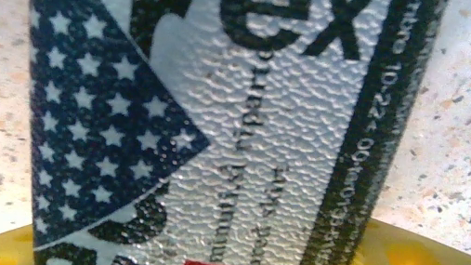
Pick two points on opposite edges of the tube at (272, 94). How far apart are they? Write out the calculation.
Real span ≈ 5.8 cm
Opposite edges: (31, 94), (415, 94)
Apparent span = 415 - 31 = 384 px
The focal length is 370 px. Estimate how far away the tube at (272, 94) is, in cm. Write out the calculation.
Distance = focal length · real span / apparent span = 370 · 5.8 / 384 = 5.6 cm
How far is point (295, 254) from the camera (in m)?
0.062
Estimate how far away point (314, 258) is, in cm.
6.2
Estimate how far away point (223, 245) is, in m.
0.061
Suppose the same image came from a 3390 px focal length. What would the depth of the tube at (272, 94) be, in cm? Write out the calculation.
Distance = focal length · real span / apparent span = 3390 · 5.8 / 384 = 51.2 cm
